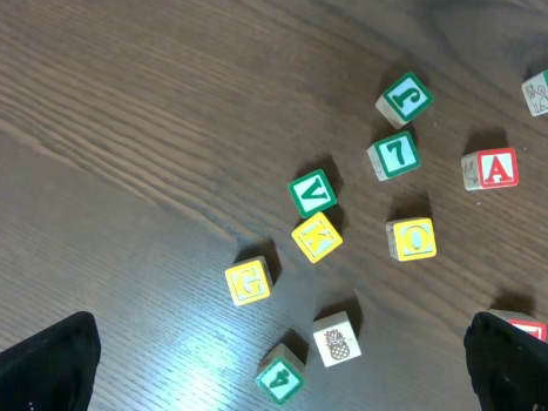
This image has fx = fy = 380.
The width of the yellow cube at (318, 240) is 0.029 meters.
